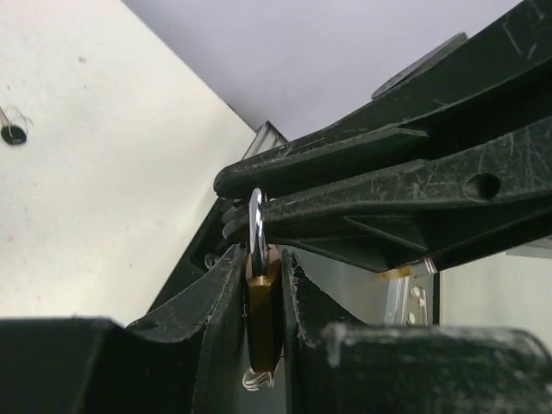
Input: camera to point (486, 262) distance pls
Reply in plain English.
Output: 260.9 cm.
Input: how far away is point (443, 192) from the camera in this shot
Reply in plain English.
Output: The camera is 10.6 cm from point (443, 192).
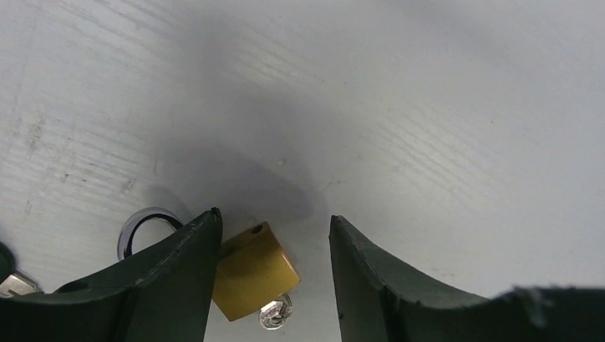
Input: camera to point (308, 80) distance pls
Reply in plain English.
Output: 14.1 cm.
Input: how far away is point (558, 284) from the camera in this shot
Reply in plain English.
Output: The camera is 21.7 cm from point (558, 284).
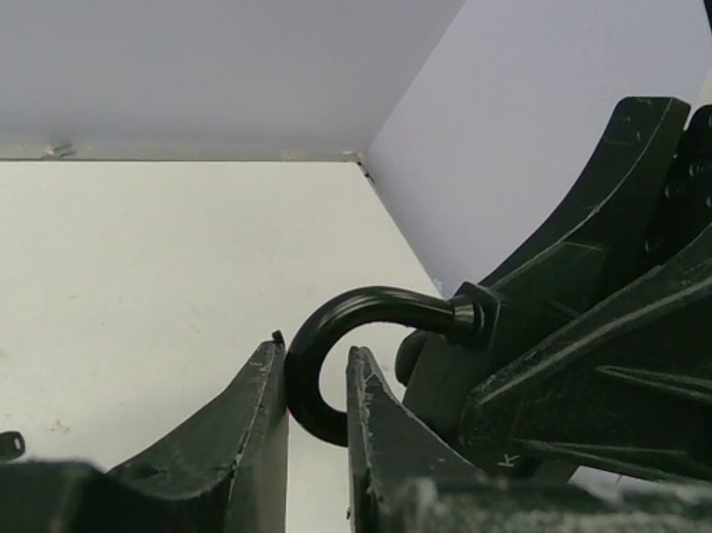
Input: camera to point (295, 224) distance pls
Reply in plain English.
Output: 88.1 cm.
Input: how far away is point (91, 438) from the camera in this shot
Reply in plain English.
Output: The camera is 55.6 cm from point (91, 438).
